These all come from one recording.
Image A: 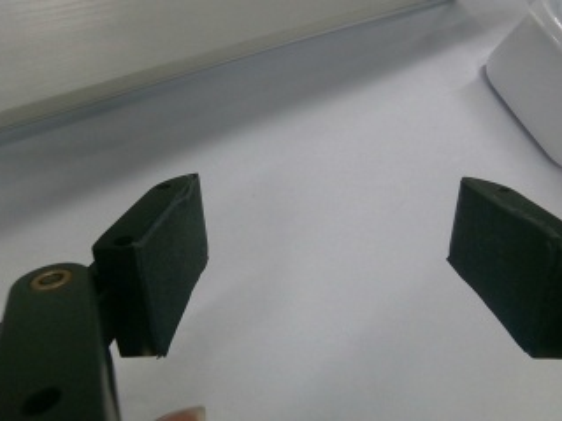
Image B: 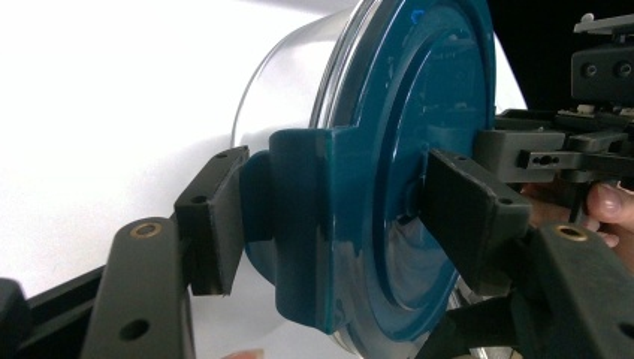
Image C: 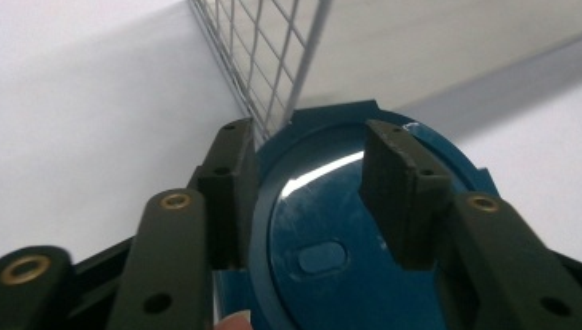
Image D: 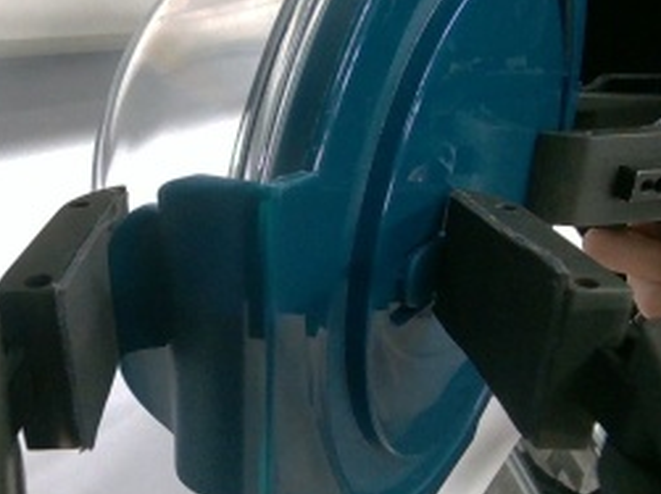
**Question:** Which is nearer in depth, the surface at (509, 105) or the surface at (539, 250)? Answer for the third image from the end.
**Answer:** surface at (539, 250)

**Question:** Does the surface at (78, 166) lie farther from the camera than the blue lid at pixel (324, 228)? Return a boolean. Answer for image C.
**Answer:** True

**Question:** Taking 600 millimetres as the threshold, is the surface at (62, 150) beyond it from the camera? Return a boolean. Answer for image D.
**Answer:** False

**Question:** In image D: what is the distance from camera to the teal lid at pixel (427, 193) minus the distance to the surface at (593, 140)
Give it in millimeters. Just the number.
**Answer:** -39

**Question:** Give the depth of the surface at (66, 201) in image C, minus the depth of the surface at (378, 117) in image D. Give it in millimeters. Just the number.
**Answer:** 116

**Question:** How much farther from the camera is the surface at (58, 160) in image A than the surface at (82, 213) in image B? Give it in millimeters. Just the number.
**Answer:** 48

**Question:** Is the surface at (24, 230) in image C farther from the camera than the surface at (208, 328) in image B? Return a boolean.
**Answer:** True

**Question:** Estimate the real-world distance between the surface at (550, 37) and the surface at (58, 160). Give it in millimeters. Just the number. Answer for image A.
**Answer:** 297

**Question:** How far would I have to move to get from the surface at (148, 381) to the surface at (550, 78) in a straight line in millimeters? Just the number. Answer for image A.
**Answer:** 299

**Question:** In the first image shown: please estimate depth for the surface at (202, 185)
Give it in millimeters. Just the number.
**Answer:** 187

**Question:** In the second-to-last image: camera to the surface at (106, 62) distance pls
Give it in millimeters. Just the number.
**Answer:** 243

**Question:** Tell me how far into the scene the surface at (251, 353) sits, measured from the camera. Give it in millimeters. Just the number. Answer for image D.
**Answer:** 82

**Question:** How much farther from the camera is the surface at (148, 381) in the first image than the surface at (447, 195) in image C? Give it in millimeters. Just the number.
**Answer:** 66

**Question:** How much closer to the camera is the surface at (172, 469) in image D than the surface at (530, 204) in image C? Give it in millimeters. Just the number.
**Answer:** 56

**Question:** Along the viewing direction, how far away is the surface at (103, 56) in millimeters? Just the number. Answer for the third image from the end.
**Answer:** 148

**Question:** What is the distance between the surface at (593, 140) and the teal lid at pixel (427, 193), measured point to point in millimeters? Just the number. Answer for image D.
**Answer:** 62

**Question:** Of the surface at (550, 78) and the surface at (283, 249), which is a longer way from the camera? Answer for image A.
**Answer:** surface at (550, 78)

